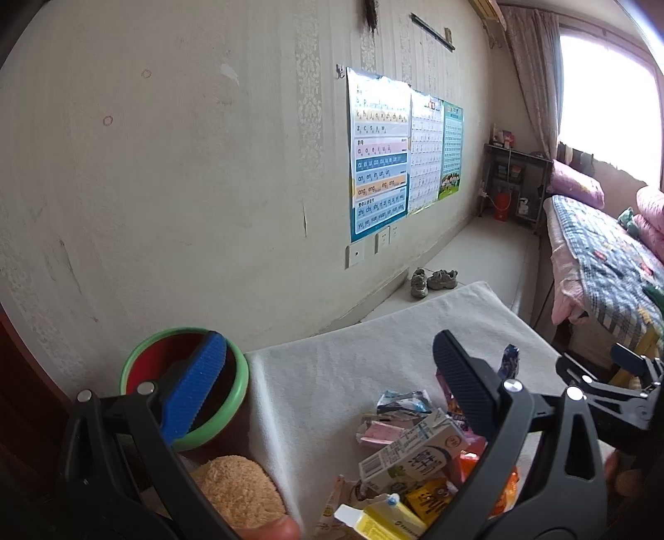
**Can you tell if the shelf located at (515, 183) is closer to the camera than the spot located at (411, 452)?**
No.

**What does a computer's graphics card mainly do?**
It processes and renders images for display on a screen.

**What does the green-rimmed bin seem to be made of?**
Plastic

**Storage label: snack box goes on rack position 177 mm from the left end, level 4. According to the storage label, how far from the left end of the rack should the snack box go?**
The snack box should go 177 mm from the left end.

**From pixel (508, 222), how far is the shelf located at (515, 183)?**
I'd say 0.420 metres.

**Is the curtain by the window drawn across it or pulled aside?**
The curtain is pulled to the side, leaving the window uncovered.

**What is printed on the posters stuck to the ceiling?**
The posters are on the wall, not the ceiling.

